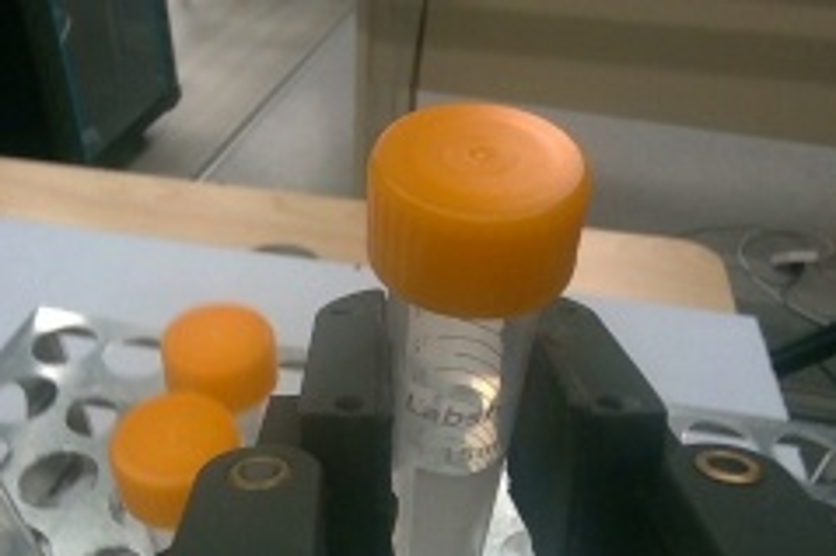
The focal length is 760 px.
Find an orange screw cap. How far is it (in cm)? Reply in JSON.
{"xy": [176, 431], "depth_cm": 12.2}
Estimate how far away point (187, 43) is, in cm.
260.7
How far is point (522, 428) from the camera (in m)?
0.093
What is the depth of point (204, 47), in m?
2.600
